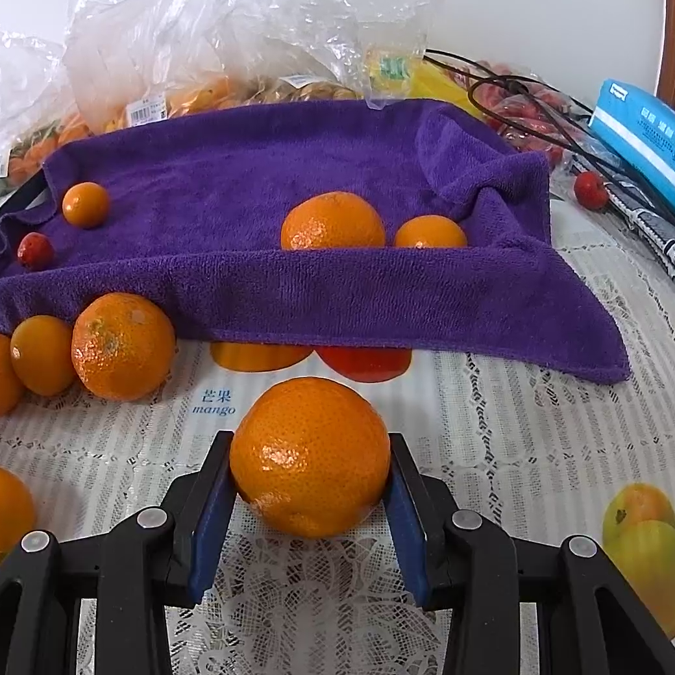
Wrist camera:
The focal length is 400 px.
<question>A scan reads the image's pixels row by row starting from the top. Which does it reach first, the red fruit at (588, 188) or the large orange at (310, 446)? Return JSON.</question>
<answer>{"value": "the red fruit"}</answer>
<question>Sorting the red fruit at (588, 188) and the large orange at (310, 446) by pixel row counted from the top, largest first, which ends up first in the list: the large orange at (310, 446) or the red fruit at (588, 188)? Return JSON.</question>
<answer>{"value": "the large orange"}</answer>
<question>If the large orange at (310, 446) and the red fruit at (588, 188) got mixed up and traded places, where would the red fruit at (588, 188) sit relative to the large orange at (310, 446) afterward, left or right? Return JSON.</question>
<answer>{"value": "left"}</answer>
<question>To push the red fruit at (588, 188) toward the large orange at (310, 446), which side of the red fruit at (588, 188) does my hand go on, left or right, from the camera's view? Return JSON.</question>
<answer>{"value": "right"}</answer>
